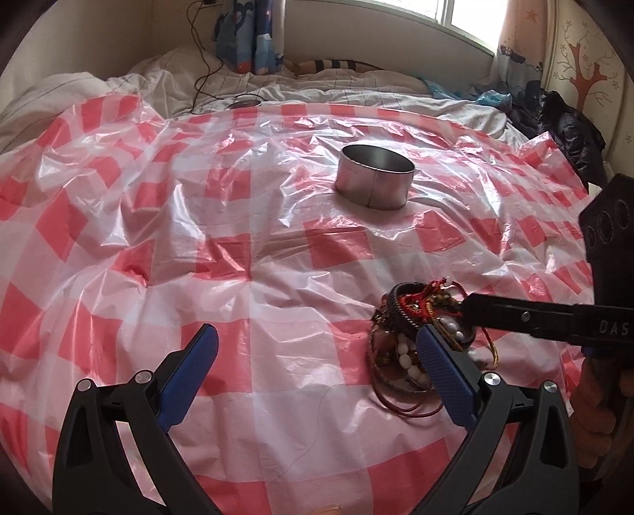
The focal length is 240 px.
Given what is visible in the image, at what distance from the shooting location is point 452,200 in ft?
0.958

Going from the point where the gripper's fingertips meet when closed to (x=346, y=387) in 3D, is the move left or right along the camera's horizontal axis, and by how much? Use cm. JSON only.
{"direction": "right", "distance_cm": 2.0}

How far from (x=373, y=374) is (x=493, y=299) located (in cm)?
8.9

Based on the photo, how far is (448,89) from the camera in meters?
0.921

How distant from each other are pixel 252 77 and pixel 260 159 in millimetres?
608

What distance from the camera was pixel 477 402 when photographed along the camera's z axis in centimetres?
5.6

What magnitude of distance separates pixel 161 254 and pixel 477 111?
1.067m

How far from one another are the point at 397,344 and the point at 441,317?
0.117 ft

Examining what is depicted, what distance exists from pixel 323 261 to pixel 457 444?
18.6cm

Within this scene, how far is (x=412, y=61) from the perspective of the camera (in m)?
0.820

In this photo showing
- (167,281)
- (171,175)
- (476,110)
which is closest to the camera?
(167,281)

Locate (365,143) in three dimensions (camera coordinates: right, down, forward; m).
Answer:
(0.093, -0.213, 0.412)

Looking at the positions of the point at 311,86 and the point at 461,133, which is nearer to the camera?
the point at 461,133

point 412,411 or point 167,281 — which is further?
point 167,281

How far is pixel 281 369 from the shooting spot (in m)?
0.139

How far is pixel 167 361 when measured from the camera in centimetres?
7.6

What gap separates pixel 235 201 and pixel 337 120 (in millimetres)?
322

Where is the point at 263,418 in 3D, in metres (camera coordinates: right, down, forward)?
(-0.029, 0.089, 0.114)

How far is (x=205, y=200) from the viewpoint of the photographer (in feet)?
0.829

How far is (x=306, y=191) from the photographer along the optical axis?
279 mm

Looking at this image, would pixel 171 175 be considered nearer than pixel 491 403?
No

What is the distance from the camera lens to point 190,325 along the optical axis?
0.519 feet

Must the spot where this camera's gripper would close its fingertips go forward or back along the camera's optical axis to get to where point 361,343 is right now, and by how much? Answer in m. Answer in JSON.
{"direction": "forward", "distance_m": 0.035}

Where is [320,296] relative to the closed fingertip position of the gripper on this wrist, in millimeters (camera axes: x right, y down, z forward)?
(5, -5, 64)

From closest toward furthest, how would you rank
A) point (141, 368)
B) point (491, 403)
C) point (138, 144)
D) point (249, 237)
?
point (491, 403) → point (141, 368) → point (249, 237) → point (138, 144)

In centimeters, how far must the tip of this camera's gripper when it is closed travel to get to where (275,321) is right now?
4.9

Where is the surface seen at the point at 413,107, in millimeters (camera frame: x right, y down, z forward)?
(307, -472, 613)
